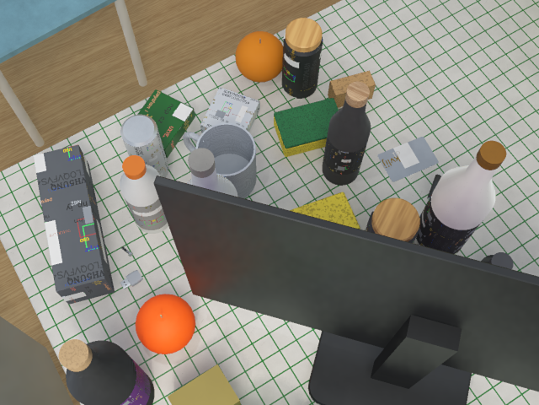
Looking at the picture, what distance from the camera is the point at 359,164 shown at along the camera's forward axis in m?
1.062

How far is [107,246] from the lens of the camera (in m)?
1.064

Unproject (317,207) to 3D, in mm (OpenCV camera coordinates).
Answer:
(74, 8, 1063)

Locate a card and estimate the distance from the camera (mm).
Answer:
(408, 159), 1125 mm

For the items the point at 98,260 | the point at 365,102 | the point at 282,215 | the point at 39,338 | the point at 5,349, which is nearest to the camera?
the point at 282,215

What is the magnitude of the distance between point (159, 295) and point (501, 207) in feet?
1.800

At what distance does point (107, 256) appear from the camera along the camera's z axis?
1055 millimetres

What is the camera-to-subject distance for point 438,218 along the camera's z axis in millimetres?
923

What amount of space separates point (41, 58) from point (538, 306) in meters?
2.035

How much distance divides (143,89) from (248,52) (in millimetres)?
1201

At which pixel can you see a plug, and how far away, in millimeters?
(131, 279), 1035 millimeters

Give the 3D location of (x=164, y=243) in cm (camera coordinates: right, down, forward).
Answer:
(-16.2, 6.3, 106.7)

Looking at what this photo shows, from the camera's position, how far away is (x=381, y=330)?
83.5cm

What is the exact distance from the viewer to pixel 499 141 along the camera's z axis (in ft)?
3.741

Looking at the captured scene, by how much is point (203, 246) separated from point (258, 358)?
324 millimetres

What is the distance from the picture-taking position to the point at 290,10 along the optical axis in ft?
7.811

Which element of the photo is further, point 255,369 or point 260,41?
point 260,41

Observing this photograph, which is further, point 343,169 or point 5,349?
point 5,349

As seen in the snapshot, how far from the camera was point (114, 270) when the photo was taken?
1049 millimetres
